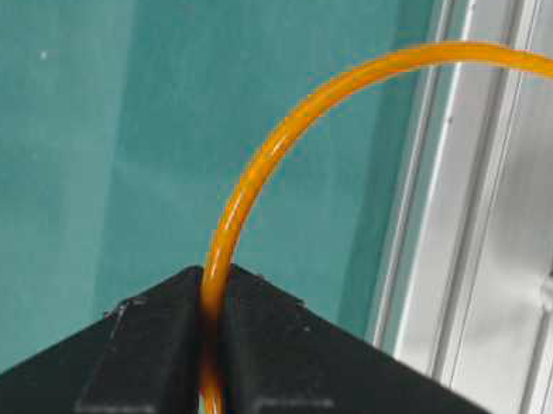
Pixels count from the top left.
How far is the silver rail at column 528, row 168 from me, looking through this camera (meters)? 0.266 m
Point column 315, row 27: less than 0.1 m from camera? no
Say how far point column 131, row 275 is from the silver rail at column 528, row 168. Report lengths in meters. 0.120 m
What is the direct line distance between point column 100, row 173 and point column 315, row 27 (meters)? 0.077 m
